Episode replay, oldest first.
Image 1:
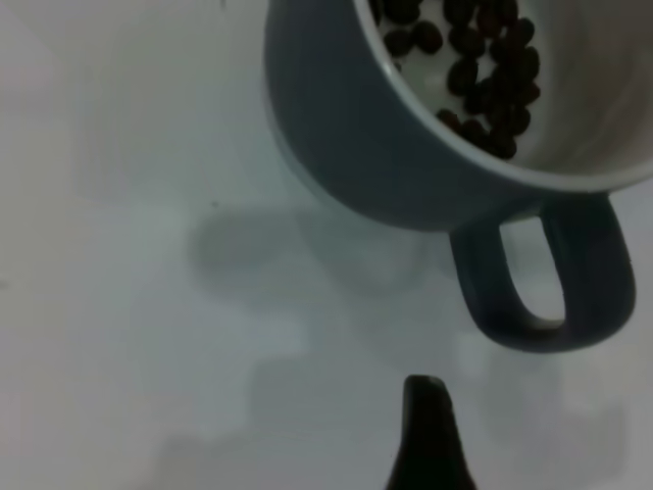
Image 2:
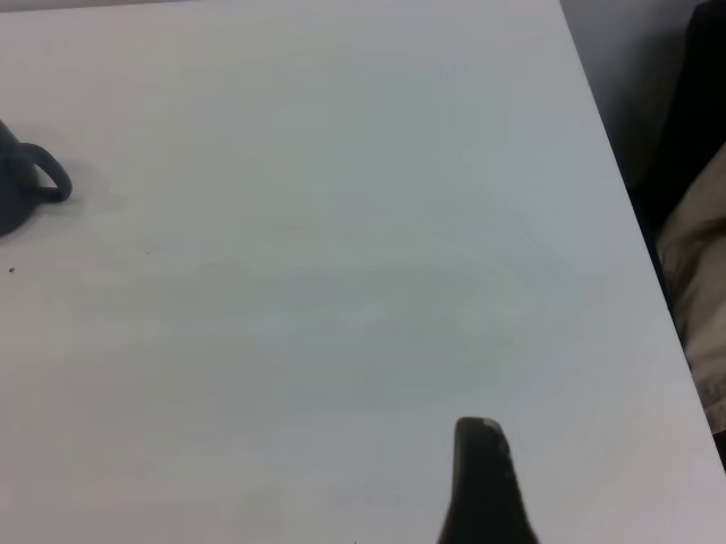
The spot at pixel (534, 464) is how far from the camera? Looks like 46.4cm.
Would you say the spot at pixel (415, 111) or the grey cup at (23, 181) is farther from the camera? It's the spot at pixel (415, 111).
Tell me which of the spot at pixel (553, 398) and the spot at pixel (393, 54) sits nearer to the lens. the spot at pixel (553, 398)
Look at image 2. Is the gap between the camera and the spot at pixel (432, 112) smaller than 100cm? Yes
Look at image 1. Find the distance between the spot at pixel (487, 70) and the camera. 19.6cm or so.
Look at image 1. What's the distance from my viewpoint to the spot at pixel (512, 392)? Estimated at 20.0cm.
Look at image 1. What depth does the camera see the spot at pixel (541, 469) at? It's roughly 20.4cm from the lens.
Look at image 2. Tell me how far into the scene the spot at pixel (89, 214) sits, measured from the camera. Roughly 57.9cm from the viewpoint.
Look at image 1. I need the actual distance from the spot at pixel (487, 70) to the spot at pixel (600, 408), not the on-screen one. Best guess: 11.6cm.
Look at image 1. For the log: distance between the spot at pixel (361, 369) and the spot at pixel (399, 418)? Roughly 2.0cm.
